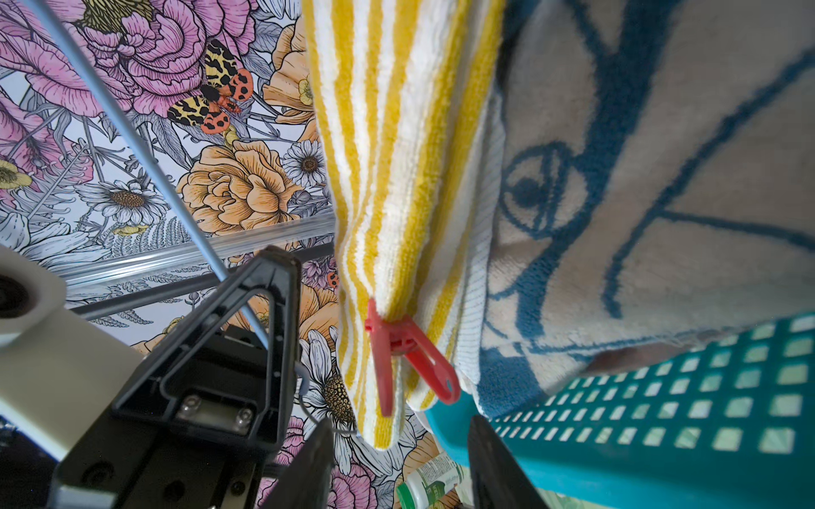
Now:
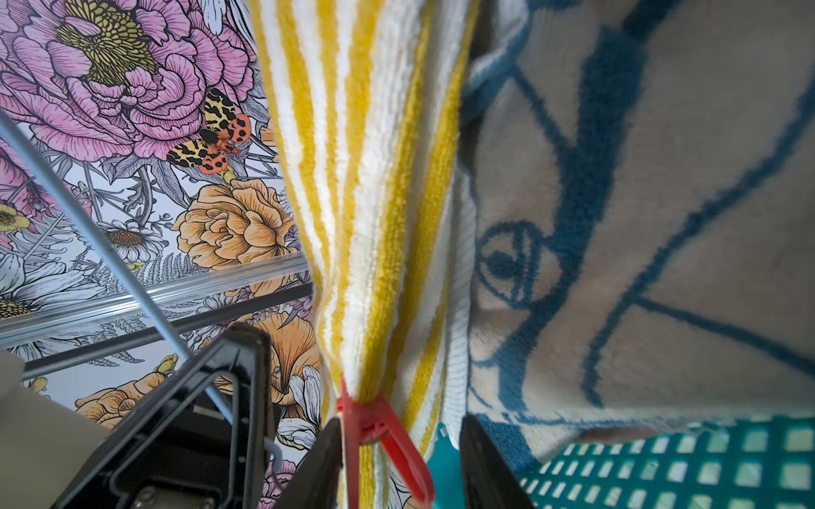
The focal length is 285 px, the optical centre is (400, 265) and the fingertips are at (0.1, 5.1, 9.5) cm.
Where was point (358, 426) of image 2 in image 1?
[388, 339]
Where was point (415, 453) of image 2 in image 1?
[442, 360]
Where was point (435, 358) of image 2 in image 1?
[456, 289]
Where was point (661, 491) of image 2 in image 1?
[664, 402]
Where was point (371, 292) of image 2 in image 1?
[410, 200]
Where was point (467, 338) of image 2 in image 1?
[487, 271]
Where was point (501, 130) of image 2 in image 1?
[537, 47]
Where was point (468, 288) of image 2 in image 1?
[491, 220]
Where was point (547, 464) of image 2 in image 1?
[552, 397]
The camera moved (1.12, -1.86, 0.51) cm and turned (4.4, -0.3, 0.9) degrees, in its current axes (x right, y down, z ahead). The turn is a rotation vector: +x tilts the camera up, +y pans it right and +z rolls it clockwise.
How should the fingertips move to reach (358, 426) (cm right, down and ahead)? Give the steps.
Same point in image 1: (388, 339)
Lens distortion: small, but non-square pixels can throw off triangulation
Depth by eye ≈ 9.3 cm
Right of the camera ≈ -1.3 cm
Down from the camera ≈ 4.9 cm
Offset = (right, down, depth) - fingertips = (-1.3, 4.9, 9.3) - (0.1, 5.1, 9.5) = (-1.4, -0.2, -0.2) cm
Between the fingers? yes
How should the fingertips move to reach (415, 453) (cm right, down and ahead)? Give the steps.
Same point in image 1: (442, 360)
Lens distortion: small, but non-square pixels can throw off triangulation
Depth by eye ≈ 9.3 cm
Right of the camera ≈ 0.5 cm
Down from the camera ≈ 5.7 cm
Offset = (right, down, depth) - fingertips = (0.5, 5.7, 9.3) - (0.1, 5.1, 9.5) = (0.4, 0.6, -0.2) cm
Between the fingers? yes
